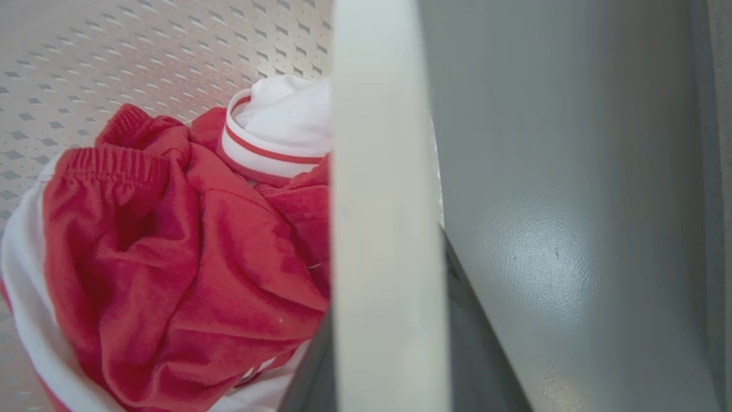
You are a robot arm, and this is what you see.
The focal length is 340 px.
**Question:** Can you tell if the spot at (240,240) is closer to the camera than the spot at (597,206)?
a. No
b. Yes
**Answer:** b

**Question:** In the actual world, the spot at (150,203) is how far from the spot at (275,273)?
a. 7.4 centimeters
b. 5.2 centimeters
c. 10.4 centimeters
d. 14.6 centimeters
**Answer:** a

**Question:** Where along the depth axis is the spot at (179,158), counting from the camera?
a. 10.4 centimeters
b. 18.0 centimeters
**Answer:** b

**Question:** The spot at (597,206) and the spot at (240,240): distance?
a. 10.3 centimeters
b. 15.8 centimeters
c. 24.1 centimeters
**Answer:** c

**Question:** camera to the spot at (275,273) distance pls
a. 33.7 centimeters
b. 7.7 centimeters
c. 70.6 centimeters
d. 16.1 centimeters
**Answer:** d

